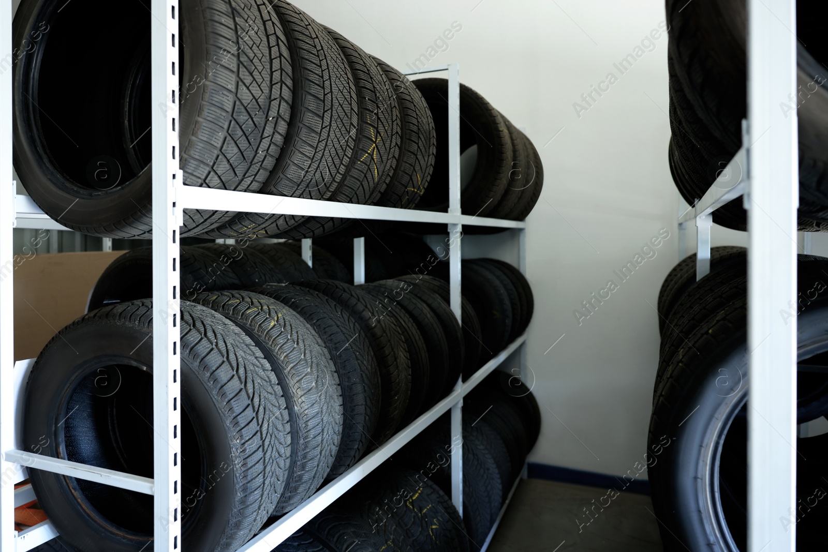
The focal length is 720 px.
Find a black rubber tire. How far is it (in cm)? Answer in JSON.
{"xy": [296, 384], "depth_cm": 200.9}
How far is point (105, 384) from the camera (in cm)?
207.7
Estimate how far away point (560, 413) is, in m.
4.825
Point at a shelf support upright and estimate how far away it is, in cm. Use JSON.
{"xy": [455, 268], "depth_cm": 329.9}
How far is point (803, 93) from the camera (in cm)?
138.4
